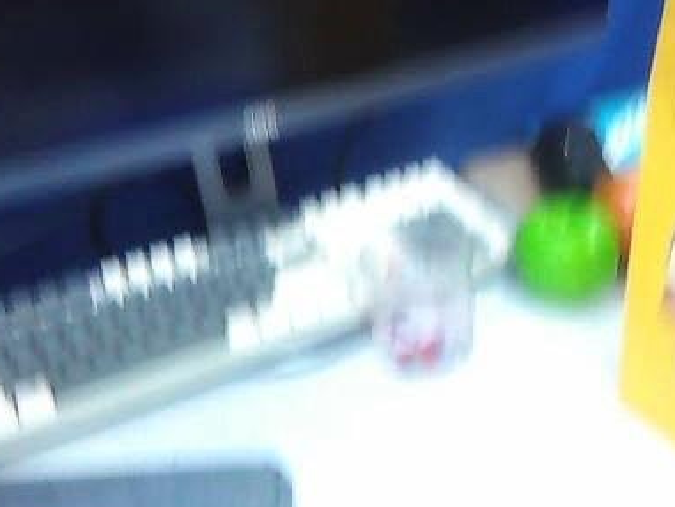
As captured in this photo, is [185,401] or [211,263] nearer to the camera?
[185,401]

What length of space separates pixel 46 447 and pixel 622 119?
57.0 centimetres

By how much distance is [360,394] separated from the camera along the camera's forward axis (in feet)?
1.826

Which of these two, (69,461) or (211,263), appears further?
(211,263)

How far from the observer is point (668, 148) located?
400mm

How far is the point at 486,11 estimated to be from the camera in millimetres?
606

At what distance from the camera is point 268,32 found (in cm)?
54.4

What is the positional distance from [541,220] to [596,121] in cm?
20.5

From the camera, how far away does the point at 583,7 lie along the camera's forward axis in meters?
0.640

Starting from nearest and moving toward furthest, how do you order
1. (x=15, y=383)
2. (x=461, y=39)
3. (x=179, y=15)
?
(x=179, y=15) → (x=15, y=383) → (x=461, y=39)

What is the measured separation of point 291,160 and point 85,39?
0.847 feet

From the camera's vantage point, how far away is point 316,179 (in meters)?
0.750

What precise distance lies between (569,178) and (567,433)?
0.274 metres

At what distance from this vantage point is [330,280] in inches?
24.53

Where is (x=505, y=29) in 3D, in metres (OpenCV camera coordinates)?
(0.130, -0.173, 0.619)

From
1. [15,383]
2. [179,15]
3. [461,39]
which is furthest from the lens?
[461,39]

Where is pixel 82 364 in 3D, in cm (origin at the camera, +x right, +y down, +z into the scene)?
(-17.6, 7.7, 57.1)

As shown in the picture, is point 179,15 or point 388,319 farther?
point 388,319

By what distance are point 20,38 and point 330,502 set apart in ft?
1.068

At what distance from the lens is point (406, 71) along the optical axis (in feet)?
1.965

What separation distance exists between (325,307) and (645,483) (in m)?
0.256

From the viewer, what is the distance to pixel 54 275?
2.291 feet

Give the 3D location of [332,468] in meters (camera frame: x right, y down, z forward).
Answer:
(-0.003, 0.133, 0.496)
